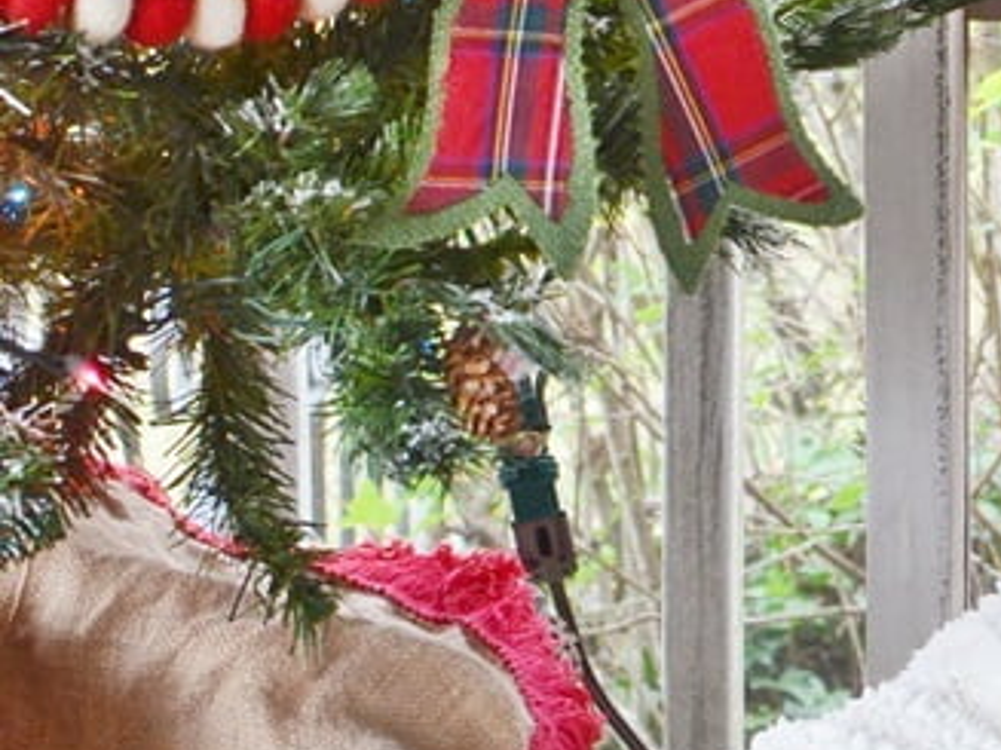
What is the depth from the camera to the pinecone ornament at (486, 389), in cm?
373.4
